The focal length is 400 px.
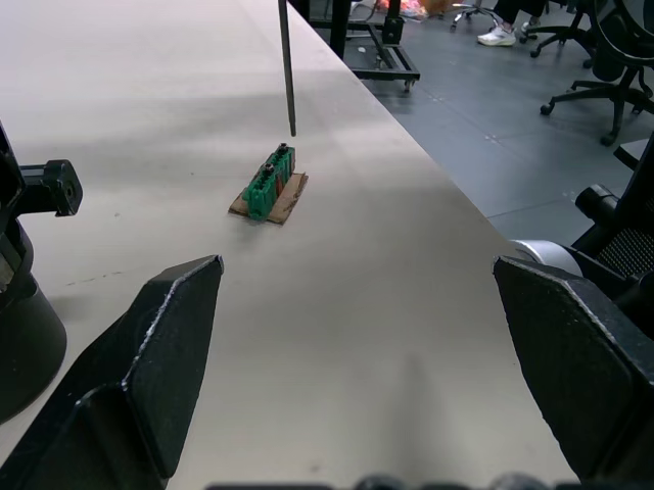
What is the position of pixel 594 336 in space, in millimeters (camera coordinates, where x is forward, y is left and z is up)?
(65, -44, -15)

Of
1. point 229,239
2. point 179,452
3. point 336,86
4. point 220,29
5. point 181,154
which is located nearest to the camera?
point 179,452

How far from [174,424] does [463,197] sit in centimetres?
18.9

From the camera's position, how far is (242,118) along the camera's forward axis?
272 mm

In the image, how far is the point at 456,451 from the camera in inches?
4.79

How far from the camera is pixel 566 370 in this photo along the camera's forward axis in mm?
71

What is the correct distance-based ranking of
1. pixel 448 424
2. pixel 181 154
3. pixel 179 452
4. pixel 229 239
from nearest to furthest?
1. pixel 179 452
2. pixel 448 424
3. pixel 229 239
4. pixel 181 154

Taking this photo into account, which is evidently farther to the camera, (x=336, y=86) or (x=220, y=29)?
(x=220, y=29)

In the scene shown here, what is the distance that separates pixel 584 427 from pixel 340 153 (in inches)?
7.95

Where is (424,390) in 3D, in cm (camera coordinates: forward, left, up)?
(13.6, -3.4, -5.0)

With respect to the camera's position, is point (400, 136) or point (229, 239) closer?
point (229, 239)

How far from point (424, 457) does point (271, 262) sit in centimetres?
9.6

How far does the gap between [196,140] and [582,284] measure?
225mm

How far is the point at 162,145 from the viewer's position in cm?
24.1

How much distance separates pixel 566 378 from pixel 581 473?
0.015m

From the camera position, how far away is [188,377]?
7.6 cm

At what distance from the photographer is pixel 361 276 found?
17.3 centimetres

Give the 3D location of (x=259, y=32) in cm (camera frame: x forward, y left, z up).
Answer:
(41.0, 6.6, 21.5)

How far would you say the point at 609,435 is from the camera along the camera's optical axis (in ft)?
0.203

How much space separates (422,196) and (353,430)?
0.435 ft

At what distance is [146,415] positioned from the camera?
6.0cm

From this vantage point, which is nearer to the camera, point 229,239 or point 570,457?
point 570,457

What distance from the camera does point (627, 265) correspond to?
0.479 m
